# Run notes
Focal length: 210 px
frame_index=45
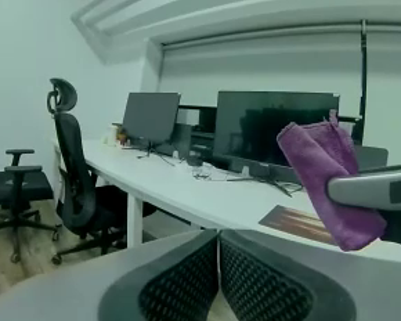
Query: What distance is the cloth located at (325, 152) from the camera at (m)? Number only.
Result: 0.19
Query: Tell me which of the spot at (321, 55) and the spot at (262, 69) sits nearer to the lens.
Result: spot at (321, 55)
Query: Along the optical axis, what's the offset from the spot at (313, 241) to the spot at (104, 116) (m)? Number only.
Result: 1.68
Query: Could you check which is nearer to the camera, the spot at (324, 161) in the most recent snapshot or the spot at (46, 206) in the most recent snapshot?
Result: spot at (324, 161) in the most recent snapshot
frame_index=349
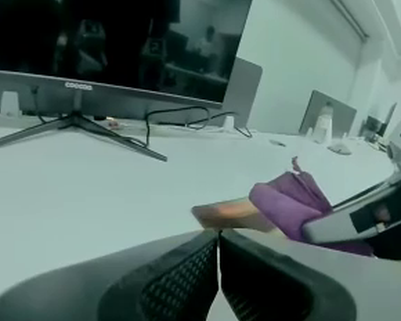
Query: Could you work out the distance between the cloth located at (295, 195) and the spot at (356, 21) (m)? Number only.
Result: 1.99
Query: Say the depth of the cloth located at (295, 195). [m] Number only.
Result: 0.22
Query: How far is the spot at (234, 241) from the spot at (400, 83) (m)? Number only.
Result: 3.10
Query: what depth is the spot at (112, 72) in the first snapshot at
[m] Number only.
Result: 2.08
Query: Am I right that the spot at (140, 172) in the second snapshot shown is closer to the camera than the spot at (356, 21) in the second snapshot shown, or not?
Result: Yes.
